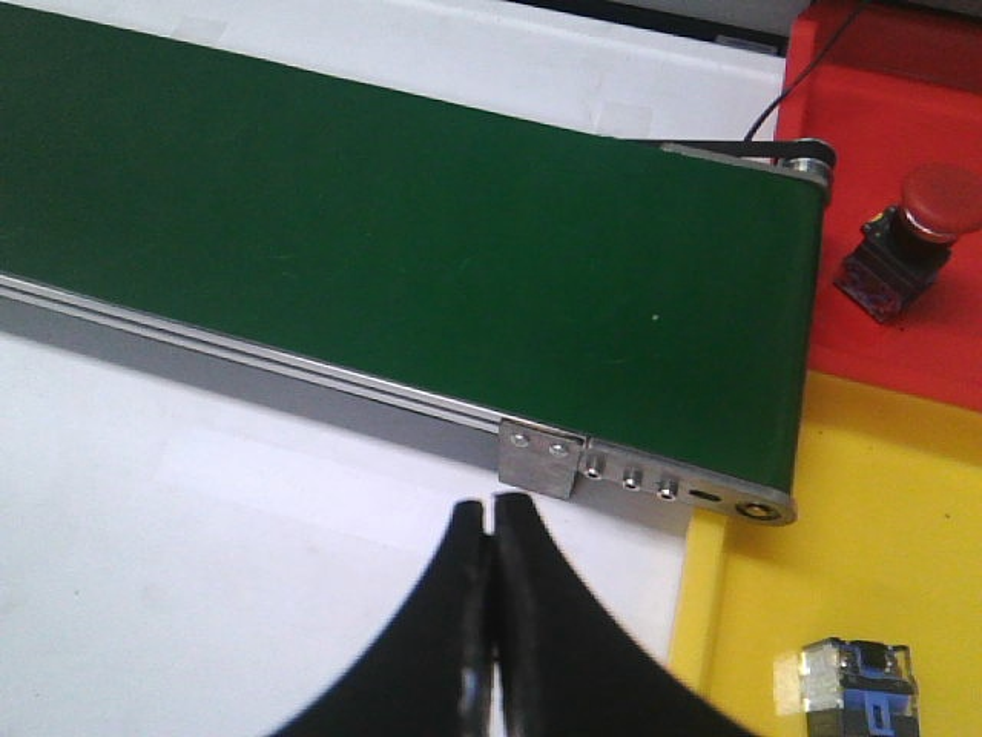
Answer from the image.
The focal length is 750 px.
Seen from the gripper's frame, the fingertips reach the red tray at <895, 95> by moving 9.6 inches right, 2.2 inches up and 14.8 inches forward.
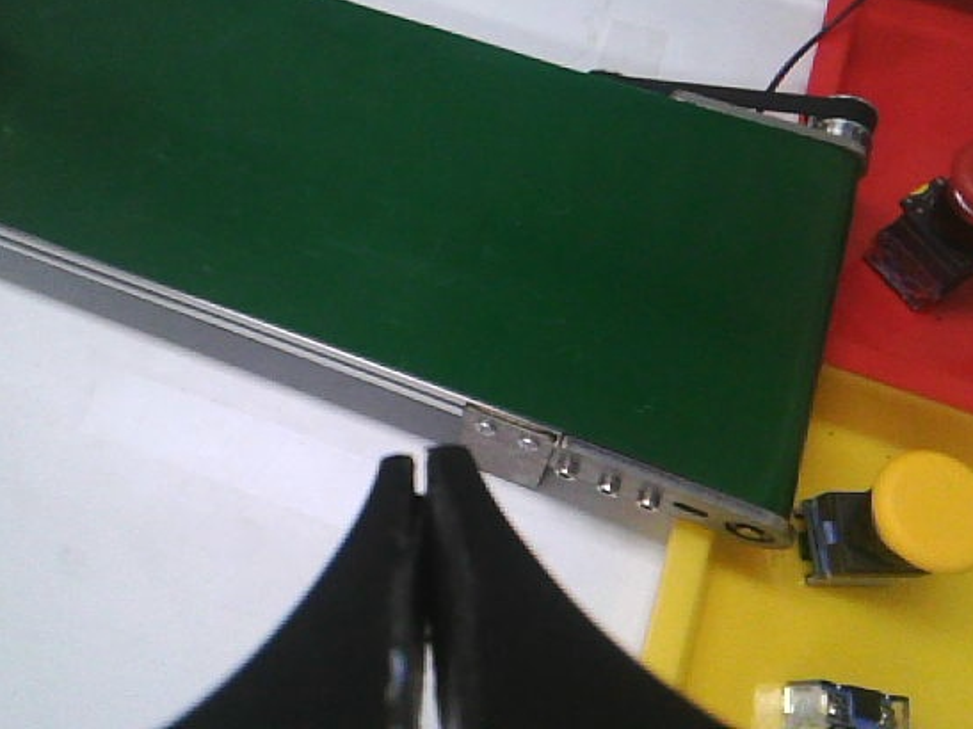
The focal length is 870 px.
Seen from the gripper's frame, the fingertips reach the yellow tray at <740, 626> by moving 4.7 inches right, 6.5 inches down and 6.4 inches forward.
